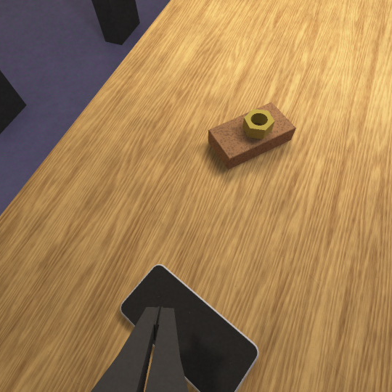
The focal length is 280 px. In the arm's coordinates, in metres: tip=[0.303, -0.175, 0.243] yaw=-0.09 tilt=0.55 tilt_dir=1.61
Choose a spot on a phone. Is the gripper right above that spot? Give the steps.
Phone: pixel (199, 332)
Going straight down, the gripper lands at: (187, 330)
Error right in the picture ≈ 0.014 m
Error up in the picture ≈ -0.002 m
Picture right, in the arm's axes = (cos(yaw), sin(yaw)) = (cos(-0.09), sin(-0.09)) = (0.996, -0.090)
Picture up, in the arm's axes = (-sin(yaw), cos(yaw)) = (0.090, 0.996)
Move = error right · picture right + error up · picture up = 0.014 · (0.996, -0.090) + (-0.002) · (0.090, 0.996) = (0.014, -0.003) m
Target = tip + move = (0.303, -0.175) + (0.014, -0.003) = (0.317, -0.178) m
Length of the move = √(0.014² + (-0.003)²) = 0.014 m
Lined up (within 0.02 m)? 0.014 < 0.02, so yes
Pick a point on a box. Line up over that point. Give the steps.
Box: pixel (245, 147)
Going straight down, the gripper lands at: (187, 330)
Error right in the picture ≈ 0.079 m
Error up in the picture ≈ 0.248 m
Picture right, in the arm's axes = (cos(yaw), sin(yaw)) = (cos(-0.09), sin(-0.09)) = (0.996, -0.090)
Picture up, in the arm's axes = (-sin(yaw), cos(yaw)) = (0.090, 0.996)
Move = error right · picture right + error up · picture up = 0.079 · (0.996, -0.090) + 0.248 · (0.090, 0.996) = (0.101, 0.240) m
Target = tip + move = (0.303, -0.175) + (0.101, 0.240) = (0.404, 0.065) m
Length of the move = √(0.101² + 0.240²) = 0.260 m
Lined up to begin with (within 0.02 m)? 0.260 ≥ 0.02, so no
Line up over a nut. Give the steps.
Nut: pixel (260, 119)
Going straight down, the gripper lands at: (187, 330)
Error right in the picture ≈ 0.104 m
Error up in the picture ≈ 0.295 m
Picture right, in the arm's axes = (cos(yaw), sin(yaw)) = (cos(-0.09), sin(-0.09)) = (0.996, -0.090)
Picture up, in the arm's axes = (-sin(yaw), cos(yaw)) = (0.090, 0.996)
Move = error right · picture right + error up · picture up = 0.104 · (0.996, -0.090) + 0.295 · (0.090, 0.996) = (0.130, 0.284) m
Target = tip + move = (0.303, -0.175) + (0.130, 0.284) = (0.433, 0.109) m
Length of the move = √(0.130² + 0.284²) = 0.312 m
Lined up to begin with (within 0.02 m)? 0.312 ≥ 0.02, so no
